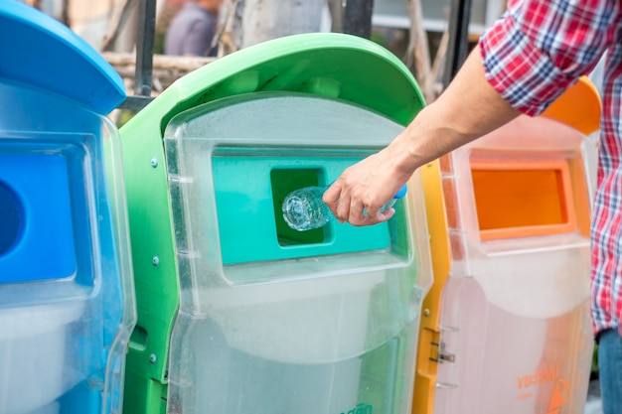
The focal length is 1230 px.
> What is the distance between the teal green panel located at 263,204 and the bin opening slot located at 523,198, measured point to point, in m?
0.77 meters.
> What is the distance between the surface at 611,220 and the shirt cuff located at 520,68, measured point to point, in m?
0.26 meters.
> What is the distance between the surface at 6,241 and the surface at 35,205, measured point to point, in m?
0.09 meters.
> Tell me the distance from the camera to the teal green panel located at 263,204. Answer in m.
2.07 meters.
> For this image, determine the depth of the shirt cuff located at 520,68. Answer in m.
1.67 meters.
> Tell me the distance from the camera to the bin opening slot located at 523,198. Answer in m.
2.63 meters.
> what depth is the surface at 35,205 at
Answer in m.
1.85 meters.
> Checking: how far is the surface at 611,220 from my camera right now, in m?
1.74 meters.
